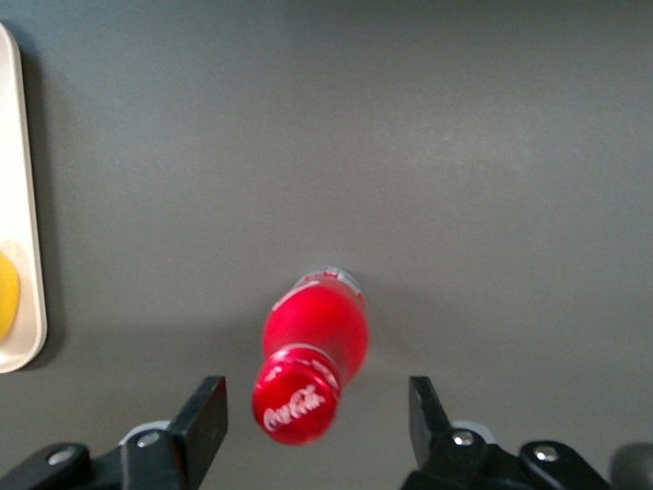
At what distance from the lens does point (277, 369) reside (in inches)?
5.11

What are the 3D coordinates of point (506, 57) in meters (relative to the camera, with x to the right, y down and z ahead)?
(0.126, -0.131, 0.288)

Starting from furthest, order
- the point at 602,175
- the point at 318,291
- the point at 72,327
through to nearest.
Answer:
the point at 72,327 > the point at 602,175 > the point at 318,291

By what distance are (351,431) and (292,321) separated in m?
0.170

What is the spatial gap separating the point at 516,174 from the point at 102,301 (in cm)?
31.1

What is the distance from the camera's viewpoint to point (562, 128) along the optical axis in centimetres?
28.7

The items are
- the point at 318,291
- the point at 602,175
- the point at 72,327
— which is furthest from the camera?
the point at 72,327

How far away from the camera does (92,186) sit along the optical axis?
0.308m

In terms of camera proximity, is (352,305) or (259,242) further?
(259,242)

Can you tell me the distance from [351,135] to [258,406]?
21.5cm

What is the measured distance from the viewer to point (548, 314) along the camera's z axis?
0.292m

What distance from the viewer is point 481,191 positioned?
292 millimetres

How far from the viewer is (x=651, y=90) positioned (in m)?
0.282

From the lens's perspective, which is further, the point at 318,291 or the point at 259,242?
the point at 259,242

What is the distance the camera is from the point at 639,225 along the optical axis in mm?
287

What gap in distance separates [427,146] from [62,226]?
269 millimetres

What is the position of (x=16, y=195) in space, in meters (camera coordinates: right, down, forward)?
(-0.224, -0.036, 0.309)

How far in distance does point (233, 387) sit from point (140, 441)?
0.696 ft

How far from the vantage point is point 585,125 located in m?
0.286

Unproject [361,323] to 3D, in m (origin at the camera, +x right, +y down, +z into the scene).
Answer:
(0.017, 0.037, 0.202)

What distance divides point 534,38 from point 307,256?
0.219 metres

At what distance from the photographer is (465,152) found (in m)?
0.292
